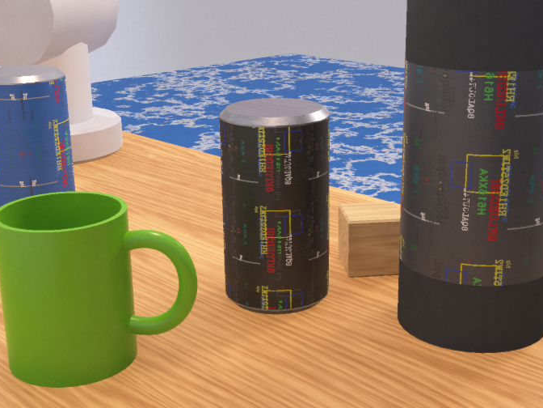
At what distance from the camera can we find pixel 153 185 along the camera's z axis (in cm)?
79.9

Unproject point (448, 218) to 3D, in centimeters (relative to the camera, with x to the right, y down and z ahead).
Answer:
(9.4, 0.8, 46.1)

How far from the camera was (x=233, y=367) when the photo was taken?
468 millimetres

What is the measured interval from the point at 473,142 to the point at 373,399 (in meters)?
0.139

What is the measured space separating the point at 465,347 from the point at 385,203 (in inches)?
6.01

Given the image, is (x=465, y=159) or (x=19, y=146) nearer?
(x=465, y=159)

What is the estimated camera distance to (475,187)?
1.476ft

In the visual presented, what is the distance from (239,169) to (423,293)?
0.126 meters

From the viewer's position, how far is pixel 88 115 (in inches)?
35.74

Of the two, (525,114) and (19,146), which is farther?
(19,146)

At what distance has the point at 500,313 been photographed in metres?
0.470

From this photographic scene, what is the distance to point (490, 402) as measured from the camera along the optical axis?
1.403ft

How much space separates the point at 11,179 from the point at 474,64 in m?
0.378

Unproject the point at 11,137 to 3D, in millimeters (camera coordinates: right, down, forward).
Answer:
(-193, -49, 649)

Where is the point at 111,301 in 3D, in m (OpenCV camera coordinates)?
(-0.082, 0.050, 0.450)

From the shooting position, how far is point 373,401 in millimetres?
431

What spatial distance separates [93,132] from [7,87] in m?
0.238

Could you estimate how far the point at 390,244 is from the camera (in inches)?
22.72

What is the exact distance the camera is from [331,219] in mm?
699

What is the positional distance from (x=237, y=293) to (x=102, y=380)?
0.109 m
